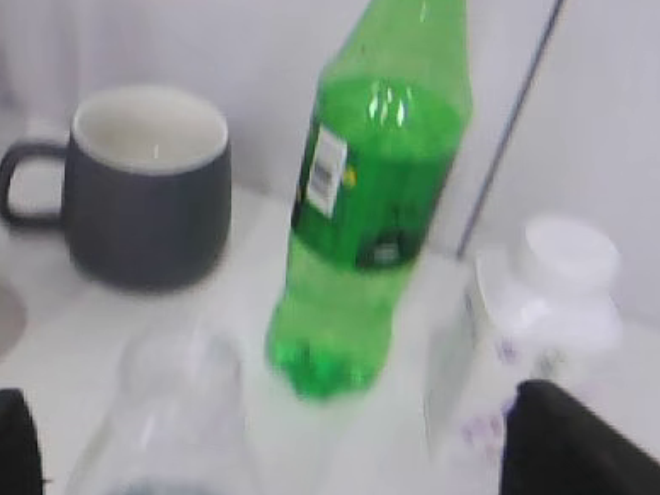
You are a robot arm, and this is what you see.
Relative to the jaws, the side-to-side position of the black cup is 6.0 cm to the left.
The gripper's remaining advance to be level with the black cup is 28.1 cm.
